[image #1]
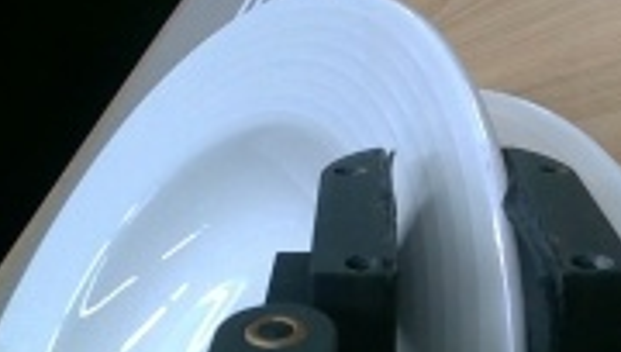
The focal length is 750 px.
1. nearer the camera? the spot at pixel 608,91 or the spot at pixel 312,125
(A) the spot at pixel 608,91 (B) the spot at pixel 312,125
(B) the spot at pixel 312,125
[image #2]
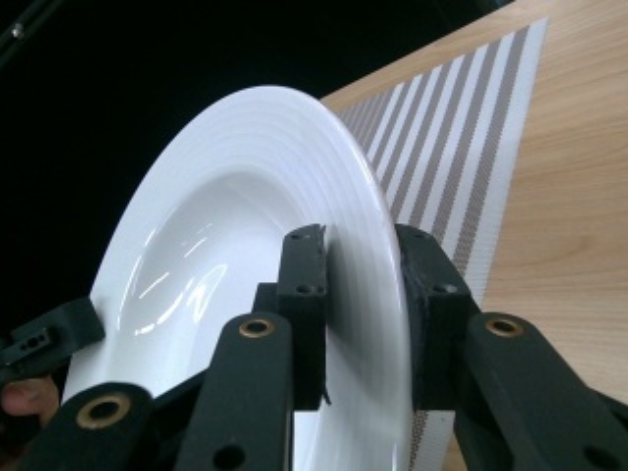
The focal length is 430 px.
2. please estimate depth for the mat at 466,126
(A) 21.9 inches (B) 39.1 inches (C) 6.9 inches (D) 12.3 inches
(D) 12.3 inches
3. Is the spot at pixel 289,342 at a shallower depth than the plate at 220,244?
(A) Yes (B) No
(A) Yes
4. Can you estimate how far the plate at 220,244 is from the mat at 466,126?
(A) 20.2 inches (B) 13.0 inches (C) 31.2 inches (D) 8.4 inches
(D) 8.4 inches
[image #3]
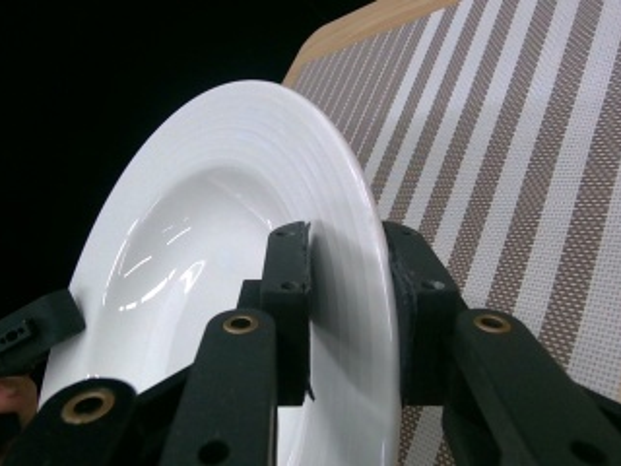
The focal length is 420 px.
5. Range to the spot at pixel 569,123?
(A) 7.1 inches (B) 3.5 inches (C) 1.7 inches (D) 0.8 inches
(A) 7.1 inches
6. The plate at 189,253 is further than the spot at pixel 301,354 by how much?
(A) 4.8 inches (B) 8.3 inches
(A) 4.8 inches
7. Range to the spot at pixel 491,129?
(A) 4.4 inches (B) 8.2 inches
(B) 8.2 inches
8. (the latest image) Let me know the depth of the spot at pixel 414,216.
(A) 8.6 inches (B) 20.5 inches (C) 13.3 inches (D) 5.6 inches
(A) 8.6 inches
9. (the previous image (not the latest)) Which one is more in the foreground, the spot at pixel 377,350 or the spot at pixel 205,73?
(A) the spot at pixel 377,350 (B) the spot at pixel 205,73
(A) the spot at pixel 377,350
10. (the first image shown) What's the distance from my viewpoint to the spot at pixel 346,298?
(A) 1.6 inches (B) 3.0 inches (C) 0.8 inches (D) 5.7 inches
(B) 3.0 inches
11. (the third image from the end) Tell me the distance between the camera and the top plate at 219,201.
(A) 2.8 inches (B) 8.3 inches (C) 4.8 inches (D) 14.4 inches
(B) 8.3 inches
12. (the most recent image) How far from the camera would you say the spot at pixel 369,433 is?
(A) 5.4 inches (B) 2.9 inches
(B) 2.9 inches
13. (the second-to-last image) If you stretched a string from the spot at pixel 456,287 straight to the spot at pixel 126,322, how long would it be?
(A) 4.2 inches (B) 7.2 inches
(B) 7.2 inches
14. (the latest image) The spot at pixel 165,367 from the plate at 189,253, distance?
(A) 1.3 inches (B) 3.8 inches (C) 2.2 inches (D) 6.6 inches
(C) 2.2 inches
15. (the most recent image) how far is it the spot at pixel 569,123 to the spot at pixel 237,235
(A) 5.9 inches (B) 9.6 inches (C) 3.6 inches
(A) 5.9 inches
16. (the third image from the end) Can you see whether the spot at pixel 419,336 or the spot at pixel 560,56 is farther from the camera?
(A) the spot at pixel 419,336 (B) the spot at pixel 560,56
(B) the spot at pixel 560,56
